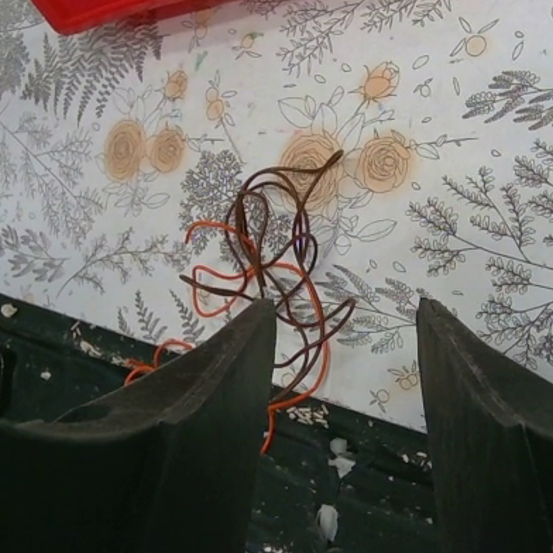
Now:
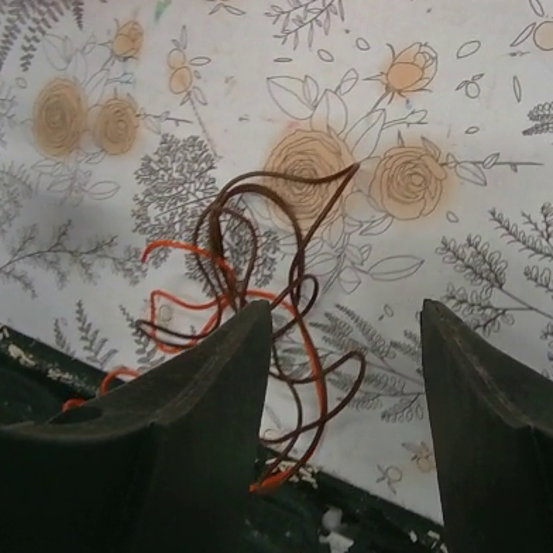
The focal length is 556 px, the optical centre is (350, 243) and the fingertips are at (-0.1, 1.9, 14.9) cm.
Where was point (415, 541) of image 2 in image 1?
[407, 461]
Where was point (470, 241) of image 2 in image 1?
[430, 202]
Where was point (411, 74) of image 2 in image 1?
[381, 84]
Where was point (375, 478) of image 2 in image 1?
[369, 401]
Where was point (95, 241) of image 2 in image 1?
[150, 241]
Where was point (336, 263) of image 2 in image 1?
[333, 232]
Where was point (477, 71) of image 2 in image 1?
[428, 77]
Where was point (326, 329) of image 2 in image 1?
[327, 285]
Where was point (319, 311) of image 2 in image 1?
[321, 271]
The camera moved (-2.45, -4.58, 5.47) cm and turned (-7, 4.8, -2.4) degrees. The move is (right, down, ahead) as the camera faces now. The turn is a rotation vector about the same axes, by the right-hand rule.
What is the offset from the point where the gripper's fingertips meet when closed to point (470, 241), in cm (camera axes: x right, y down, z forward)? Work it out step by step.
In image 1: (430, 202)
Lens distortion: small
Without the rotation = (430, 202) rotated by (7, -4.8, 2.4) degrees = (387, 136)
Parallax in y = 136 - 241 = -105 px
Pixels from centre = 136 - 243 = -107 px
Depth = (focal length * move down - pixels from centre * move ahead) / parallax = (556 * (-4.58) - (-107) * 5.47) / (-105) = (-2546.48 - (-585.29)) / (-105) = -1961.19 / (-105) = 18.7 cm
Right of the camera = (x - centre x) * depth / focal length = (470 - 350) * 18.7 / 556 = 4.0 cm
Down from the camera = (y - centre y) * depth / focal length = (241 - 243) * 18.7 / 556 = -0.1 cm
From the fingertips = (right, down, depth) - fingertips = (4.0, -0.1, 18.7) - (-0.1, 1.9, 14.9) = (4.1, -2.0, 3.8) cm
Would the fingertips close on that exact spot? no
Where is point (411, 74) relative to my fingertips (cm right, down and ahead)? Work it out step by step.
In image 1: (381, 84)
Lens distortion: small
Without the rotation = (381, 84) rotated by (7, -4.8, 2.4) degrees = (343, 8)
Parallax in x = 343 - 411 = -68 px
Pixels from centre = 343 - 350 = -7 px
Depth = (focal length * move right - pixels from centre * move ahead) / parallax = (556 * (-2.45) - (-7) * 5.47) / (-68) = (-1362.2 - (-38.29)) / (-68) = -1323.91 / (-68) = 19.5 cm
Right of the camera = (x - centre x) * depth / focal length = (411 - 350) * 19.5 / 556 = 2.1 cm
Down from the camera = (y - centre y) * depth / focal length = (74 - 243) * 19.5 / 556 = -5.9 cm
From the fingertips = (right, down, depth) - fingertips = (2.1, -5.9, 19.5) - (-0.1, 1.9, 14.9) = (2.2, -7.8, 4.6) cm
Would the fingertips close on that exact spot? no
